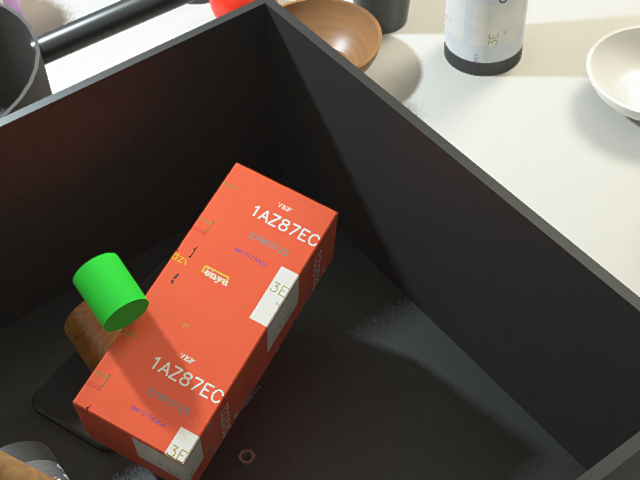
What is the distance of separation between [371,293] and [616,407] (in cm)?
21.9

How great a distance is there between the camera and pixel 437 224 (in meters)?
0.682

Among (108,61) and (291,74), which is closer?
(291,74)

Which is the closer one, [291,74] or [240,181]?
[240,181]

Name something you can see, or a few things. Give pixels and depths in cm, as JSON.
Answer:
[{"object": "box", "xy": [209, 326], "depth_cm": 62.6}]

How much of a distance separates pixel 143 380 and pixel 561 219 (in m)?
0.365

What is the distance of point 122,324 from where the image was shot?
618 millimetres

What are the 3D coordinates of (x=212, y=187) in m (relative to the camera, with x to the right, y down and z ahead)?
(-0.081, -0.040, 0.816)

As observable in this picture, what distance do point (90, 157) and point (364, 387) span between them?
0.240 m

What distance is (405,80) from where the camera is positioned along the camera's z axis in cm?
93.5

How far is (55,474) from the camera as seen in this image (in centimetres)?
59.1

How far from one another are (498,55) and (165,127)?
319 mm

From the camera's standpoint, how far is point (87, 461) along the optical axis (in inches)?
27.36

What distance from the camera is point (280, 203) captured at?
665 millimetres

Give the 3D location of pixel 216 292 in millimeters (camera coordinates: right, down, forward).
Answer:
(-61, 31, 636)

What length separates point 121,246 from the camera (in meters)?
0.794

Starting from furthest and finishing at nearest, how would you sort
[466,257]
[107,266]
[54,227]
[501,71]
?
[501,71] → [54,227] → [466,257] → [107,266]

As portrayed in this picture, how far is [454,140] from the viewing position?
88.2 cm
